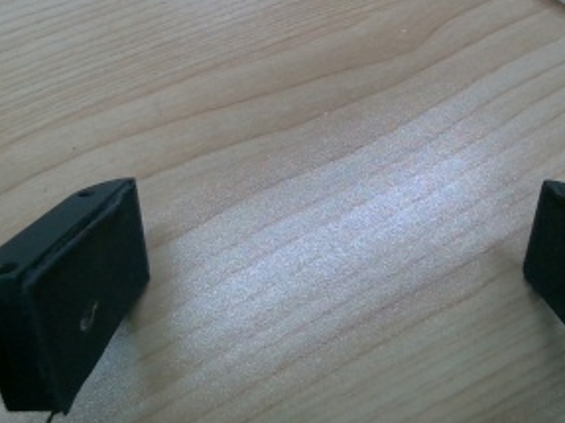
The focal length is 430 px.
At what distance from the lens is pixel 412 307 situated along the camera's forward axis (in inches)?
3.75

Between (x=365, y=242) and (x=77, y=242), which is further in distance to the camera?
(x=365, y=242)

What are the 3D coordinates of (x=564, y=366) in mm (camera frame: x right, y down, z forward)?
(61, 34, 89)

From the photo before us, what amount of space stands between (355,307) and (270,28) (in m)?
0.09

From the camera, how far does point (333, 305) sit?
0.316ft

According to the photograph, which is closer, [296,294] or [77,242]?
[77,242]

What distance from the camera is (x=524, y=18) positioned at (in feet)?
0.42

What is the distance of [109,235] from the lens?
3.06 inches

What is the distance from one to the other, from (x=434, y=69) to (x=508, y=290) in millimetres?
65

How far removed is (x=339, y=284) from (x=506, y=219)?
4.5 centimetres

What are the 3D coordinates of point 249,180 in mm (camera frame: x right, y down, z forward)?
(-8, -8, 110)

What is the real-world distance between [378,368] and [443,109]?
0.07 metres

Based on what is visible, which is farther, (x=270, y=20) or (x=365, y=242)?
(x=270, y=20)

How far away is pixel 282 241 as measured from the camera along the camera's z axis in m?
0.10

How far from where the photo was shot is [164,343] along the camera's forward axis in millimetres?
96

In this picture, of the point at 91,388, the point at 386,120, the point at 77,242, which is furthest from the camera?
the point at 386,120

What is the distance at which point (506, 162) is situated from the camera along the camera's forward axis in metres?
0.11

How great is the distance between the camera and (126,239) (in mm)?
84

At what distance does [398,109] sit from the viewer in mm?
116

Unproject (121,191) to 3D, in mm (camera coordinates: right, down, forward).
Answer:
(-30, -4, 83)

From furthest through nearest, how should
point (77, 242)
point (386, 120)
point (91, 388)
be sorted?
1. point (386, 120)
2. point (91, 388)
3. point (77, 242)

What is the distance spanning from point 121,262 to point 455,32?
11.4 cm
